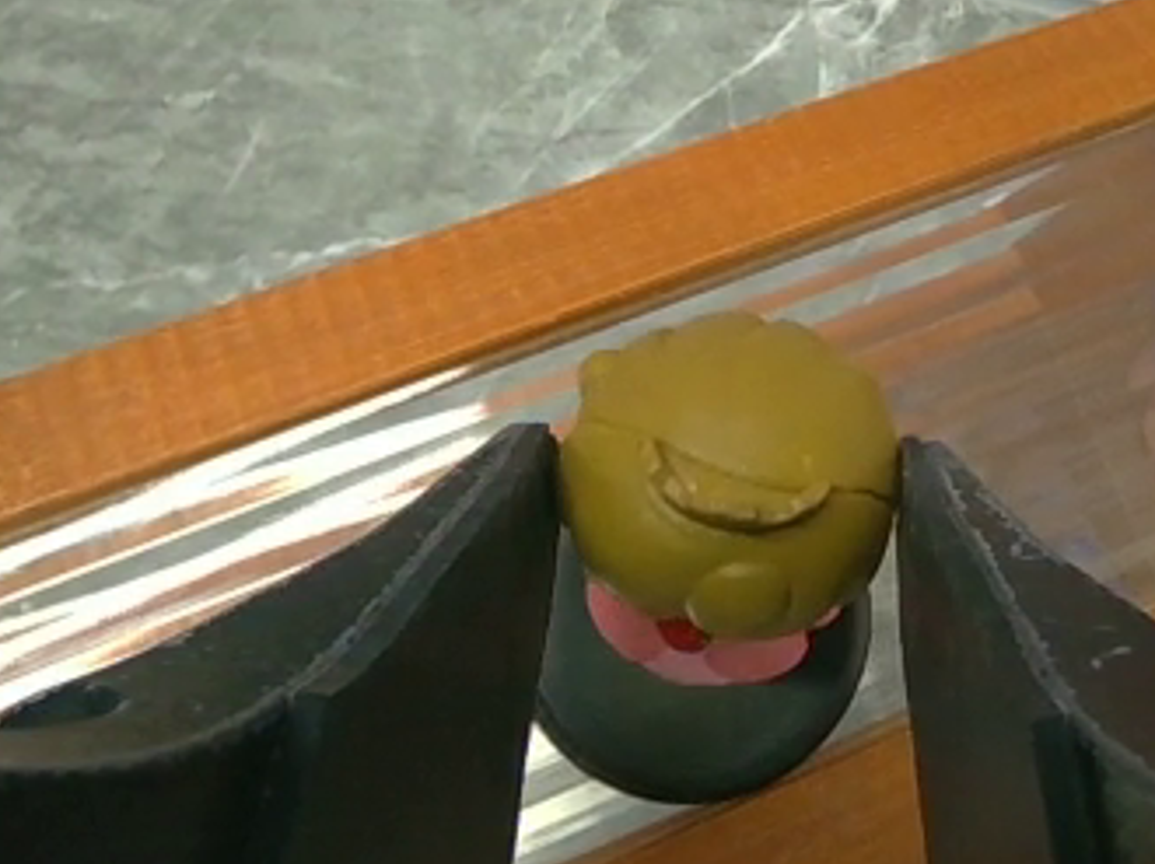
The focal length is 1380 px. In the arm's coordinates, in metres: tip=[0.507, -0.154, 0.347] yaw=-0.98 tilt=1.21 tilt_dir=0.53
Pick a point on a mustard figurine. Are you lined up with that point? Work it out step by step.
Mustard figurine: at (729, 449)
Spot straight below the gripper: (728, 465)
Gap right in the picture ≈ -0.001 m
Gap up in the picture ≈ -0.001 m
Picture right, in the arm's axes = (cos(yaw), sin(yaw)) = (cos(-0.98), sin(-0.98)) = (0.557, -0.830)
Picture up, in the arm's axes = (-sin(yaw), cos(yaw)) = (0.830, 0.557)
Move = gap right × picture right + gap up × picture up = -0.001 × (0.557, -0.830) + (-0.001) × (0.830, 0.557) = (-0.001, 0.000) m
Goal = tip + move = (0.507, -0.154) + (-0.001, 0.000) = (0.506, -0.154) m
Distance to move = √((-0.001)² + 0.000²) = 0.001 m
Lined up (within 0.02 m)? 0.001 < 0.02, so yes
